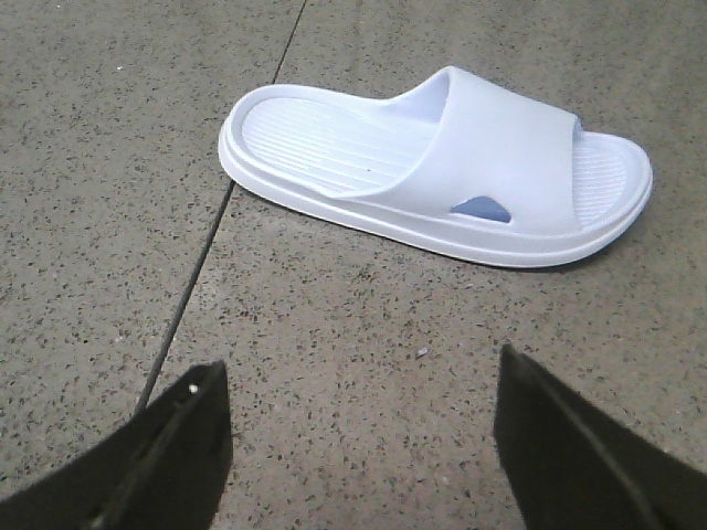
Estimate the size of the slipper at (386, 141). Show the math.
Real size: about 23.1 cm
Edges: (240, 99), (637, 215)
Size in the image = sqrt((637 - 240)^2 + (215 - 99)^2) = 414 px
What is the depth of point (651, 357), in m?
0.261
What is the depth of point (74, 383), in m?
0.241
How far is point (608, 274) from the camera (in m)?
0.292
